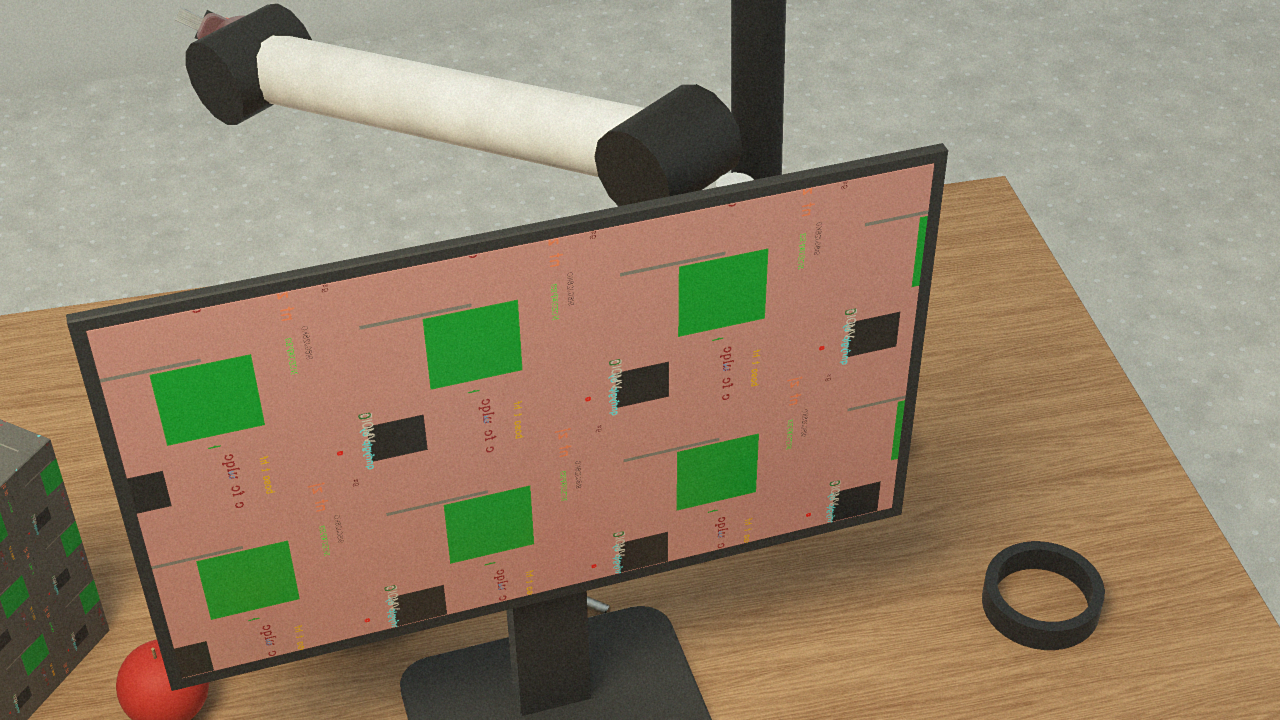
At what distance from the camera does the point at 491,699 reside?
4.645 ft

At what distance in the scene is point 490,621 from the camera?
1486 millimetres

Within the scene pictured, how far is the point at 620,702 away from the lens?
1.413 meters

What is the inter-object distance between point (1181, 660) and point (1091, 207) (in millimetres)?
1885

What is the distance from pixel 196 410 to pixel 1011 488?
30.25 inches

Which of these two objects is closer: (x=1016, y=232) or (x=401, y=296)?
(x=401, y=296)

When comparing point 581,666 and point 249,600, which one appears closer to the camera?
point 249,600

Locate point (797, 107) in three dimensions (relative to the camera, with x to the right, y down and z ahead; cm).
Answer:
(29.6, -47.4, 346.6)

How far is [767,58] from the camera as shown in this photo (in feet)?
5.066

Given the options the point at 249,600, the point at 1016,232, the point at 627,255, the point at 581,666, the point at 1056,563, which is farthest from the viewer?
the point at 1016,232

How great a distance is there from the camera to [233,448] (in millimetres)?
1128

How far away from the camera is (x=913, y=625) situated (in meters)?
1.480

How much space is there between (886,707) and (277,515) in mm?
515

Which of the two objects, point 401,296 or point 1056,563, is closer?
point 401,296

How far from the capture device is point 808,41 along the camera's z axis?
143.08 inches

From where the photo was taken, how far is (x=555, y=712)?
1.406 metres

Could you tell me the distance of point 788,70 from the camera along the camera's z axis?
355.8 centimetres

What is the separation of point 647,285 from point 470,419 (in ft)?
0.469

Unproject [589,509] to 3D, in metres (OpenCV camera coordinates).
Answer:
(-0.034, 0.102, 1.261)

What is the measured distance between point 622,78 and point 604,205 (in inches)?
15.78

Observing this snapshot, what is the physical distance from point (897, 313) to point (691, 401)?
149 mm

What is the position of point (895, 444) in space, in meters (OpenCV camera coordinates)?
(0.182, 0.060, 1.314)

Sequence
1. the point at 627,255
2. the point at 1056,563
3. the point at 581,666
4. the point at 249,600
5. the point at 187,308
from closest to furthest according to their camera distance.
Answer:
the point at 187,308
the point at 627,255
the point at 249,600
the point at 581,666
the point at 1056,563
